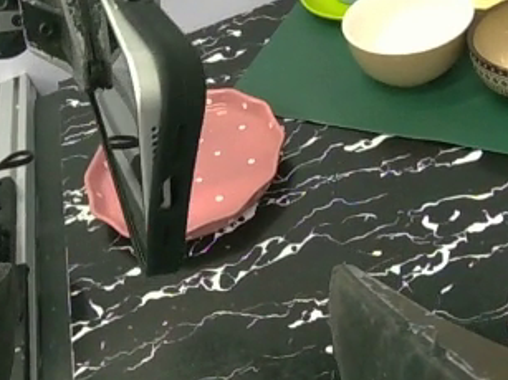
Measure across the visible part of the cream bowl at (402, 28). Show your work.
Physical size ~ 11.1 cm
Edges: (355, 56), (473, 3)
Apparent size = sqrt((473 - 355)**2 + (56 - 3)**2) = 129 px
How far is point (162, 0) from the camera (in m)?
0.825
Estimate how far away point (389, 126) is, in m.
0.591
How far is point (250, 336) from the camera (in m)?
0.489
